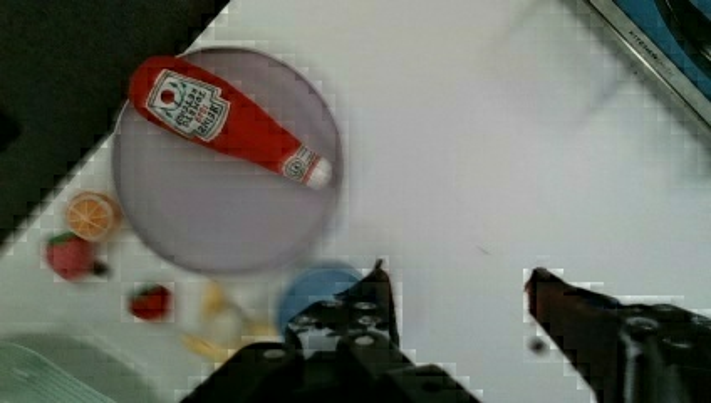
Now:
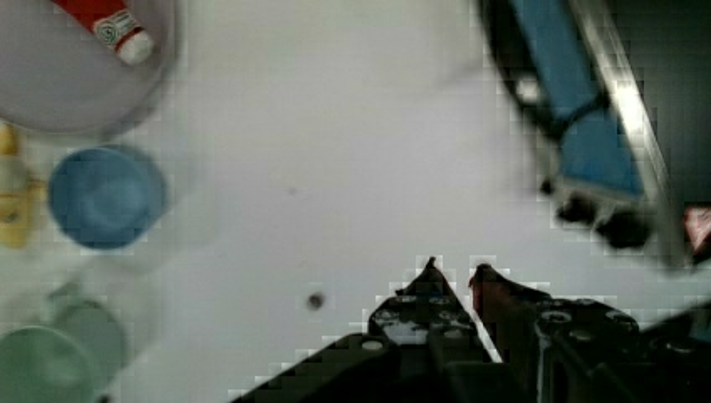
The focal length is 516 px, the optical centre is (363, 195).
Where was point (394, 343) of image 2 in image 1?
on the gripper
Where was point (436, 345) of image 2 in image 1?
on the gripper
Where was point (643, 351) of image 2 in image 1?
on the gripper
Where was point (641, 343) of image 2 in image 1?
on the gripper
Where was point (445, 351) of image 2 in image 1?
on the gripper
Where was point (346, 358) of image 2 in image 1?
on the gripper
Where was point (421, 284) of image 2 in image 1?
on the gripper
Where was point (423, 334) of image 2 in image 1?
on the gripper
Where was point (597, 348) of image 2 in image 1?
on the gripper
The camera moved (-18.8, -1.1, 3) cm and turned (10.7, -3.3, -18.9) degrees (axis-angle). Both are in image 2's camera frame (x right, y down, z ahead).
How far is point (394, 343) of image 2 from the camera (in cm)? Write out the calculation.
Match in image 1: it moves with the camera, so can't triangulate
Estimated depth ≈ 11.5 cm
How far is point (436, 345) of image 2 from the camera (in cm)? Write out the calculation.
Match in image 1: it moves with the camera, so can't triangulate
Estimated depth ≈ 10.7 cm
